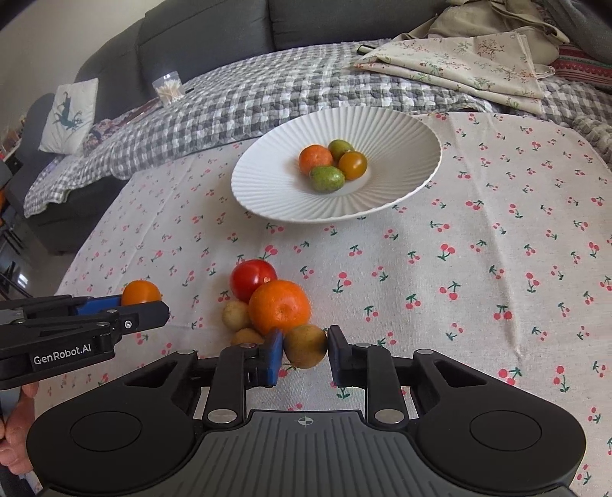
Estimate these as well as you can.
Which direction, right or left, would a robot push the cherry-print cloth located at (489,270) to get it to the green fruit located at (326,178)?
left
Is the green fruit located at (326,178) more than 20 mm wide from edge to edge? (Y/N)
Y
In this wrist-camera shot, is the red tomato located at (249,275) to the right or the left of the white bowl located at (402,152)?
left
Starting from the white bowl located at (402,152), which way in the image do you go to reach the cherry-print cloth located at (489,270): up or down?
down
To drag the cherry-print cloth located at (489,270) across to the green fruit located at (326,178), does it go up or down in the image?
up
